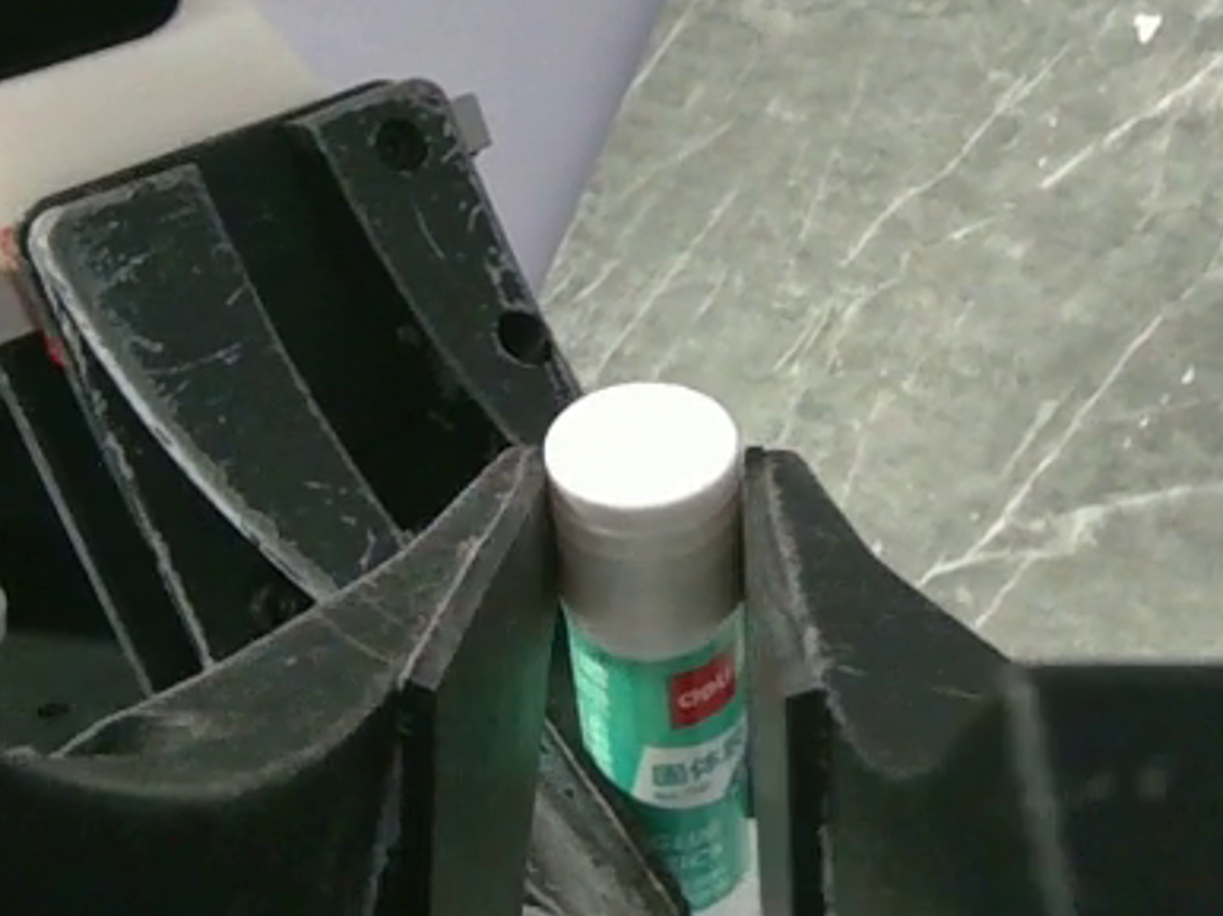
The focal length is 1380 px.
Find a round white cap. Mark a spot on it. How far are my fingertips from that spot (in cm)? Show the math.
Where the fingertips would meet: at (656, 477), depth ≈ 14.9 cm
Round white cap: at (641, 445), depth ≈ 13.8 cm
Forward = object depth − fingertip depth = 13.8 − 14.9 = -1.1 cm
Right of the fingertips ≈ -0.1 cm
Down from the fingertips ≈ -0.5 cm
Distance = √(forward² + right² + down²) = √((-1.1)² + (-0.1)² + (-0.5)²) = 1.2 cm
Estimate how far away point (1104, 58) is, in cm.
51.6
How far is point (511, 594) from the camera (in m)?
0.112
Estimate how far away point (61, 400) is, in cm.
18.6
